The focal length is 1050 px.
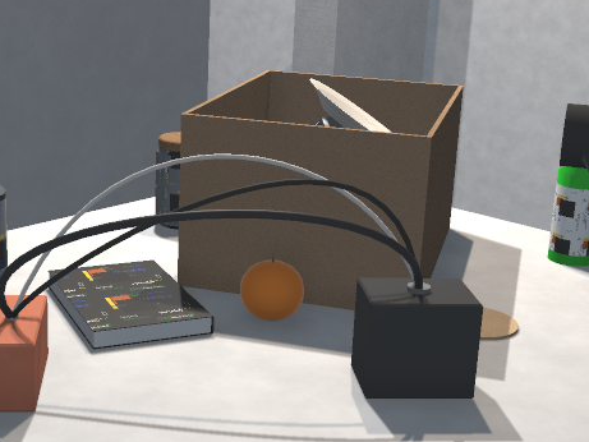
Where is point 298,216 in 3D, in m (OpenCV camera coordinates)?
(0.003, -0.004, 0.930)

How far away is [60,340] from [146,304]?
0.11 meters

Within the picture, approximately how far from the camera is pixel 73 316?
1197 mm

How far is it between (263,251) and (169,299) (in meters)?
0.14

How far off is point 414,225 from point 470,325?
21.9 centimetres

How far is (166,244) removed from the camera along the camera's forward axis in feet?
4.87

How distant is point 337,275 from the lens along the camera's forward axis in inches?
50.08

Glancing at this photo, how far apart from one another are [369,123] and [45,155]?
60.5cm

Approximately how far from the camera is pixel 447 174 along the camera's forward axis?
1.48 m

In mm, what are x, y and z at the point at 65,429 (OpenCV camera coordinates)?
(-208, 190, 950)

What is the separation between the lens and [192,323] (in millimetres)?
1172

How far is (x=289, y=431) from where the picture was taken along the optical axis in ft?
3.20

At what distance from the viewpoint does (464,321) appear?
1.04 metres

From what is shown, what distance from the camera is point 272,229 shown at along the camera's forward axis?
1276 mm
